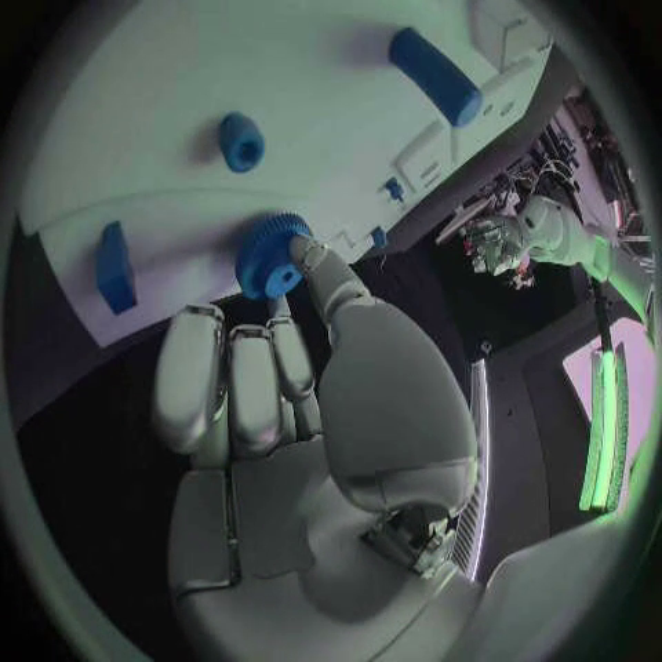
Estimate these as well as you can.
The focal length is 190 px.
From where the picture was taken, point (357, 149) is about 96 millimeters away.
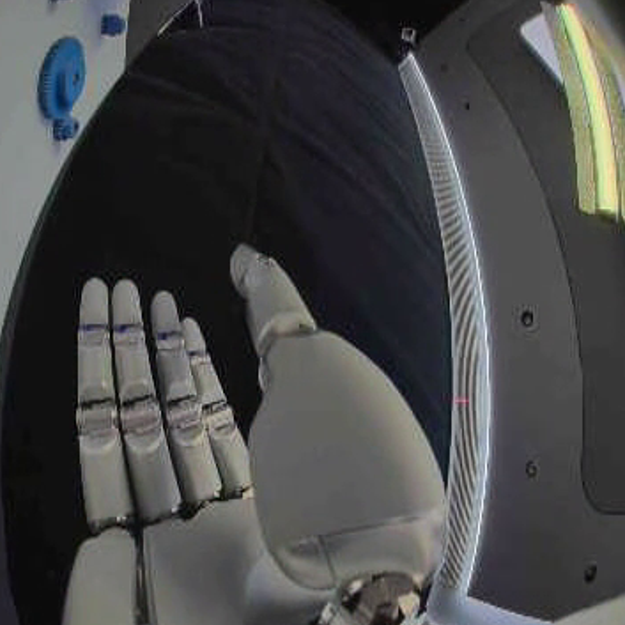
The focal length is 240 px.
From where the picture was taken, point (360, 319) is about 839 millimeters away.
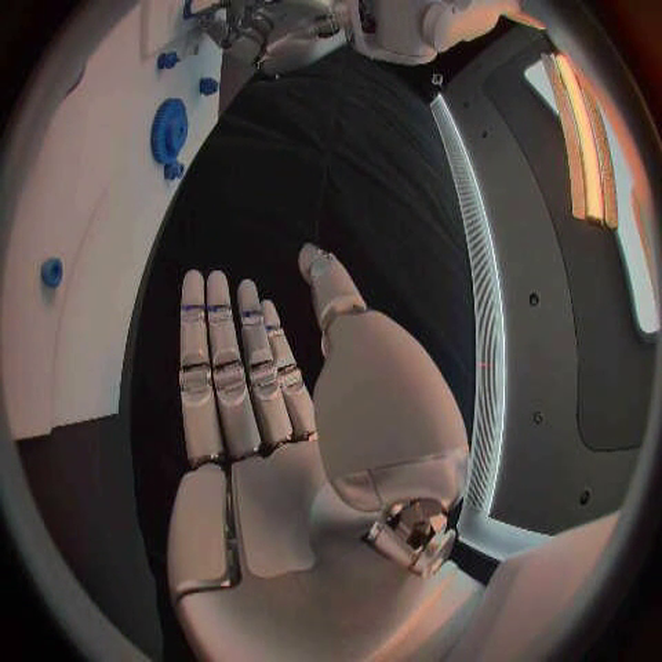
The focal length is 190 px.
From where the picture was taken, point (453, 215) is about 1134 millimeters away.
